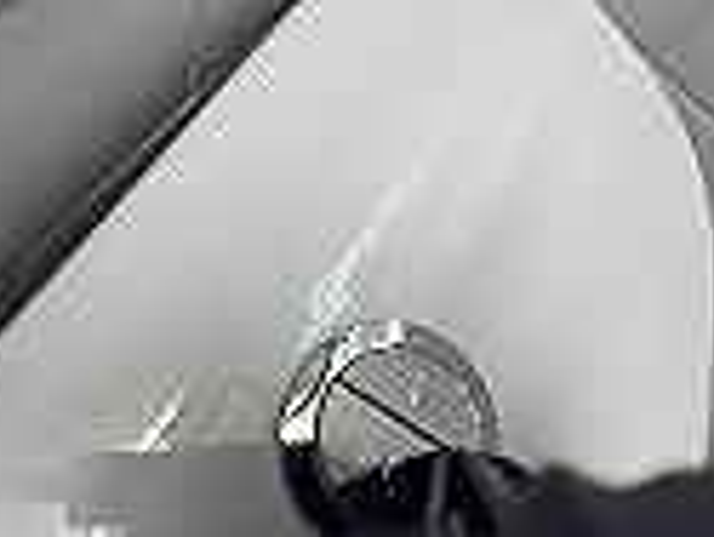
- How far is point column 648, row 42 from where the picture was taken?
- 30.8 centimeters
- Does point column 711, row 128 fall at a range of less than 47 centimeters from the camera? Reply YES or NO.
- YES
- What's the depth to point column 688, row 65?
- 30.4 centimeters
- i need the depth for point column 699, row 145
- 32.9 centimeters
